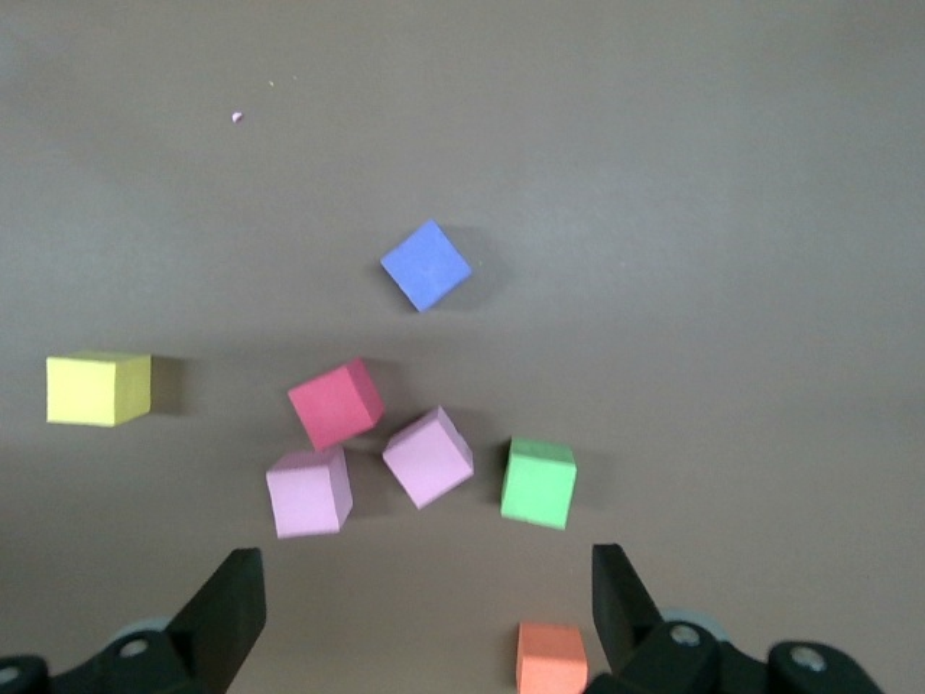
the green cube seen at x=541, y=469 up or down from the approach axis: down
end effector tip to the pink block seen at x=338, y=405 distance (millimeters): 356
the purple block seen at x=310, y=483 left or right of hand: left
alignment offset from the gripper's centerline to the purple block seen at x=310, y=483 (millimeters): left 128 and down 102
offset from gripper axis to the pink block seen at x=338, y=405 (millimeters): left 100 and down 30
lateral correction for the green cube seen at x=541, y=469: right
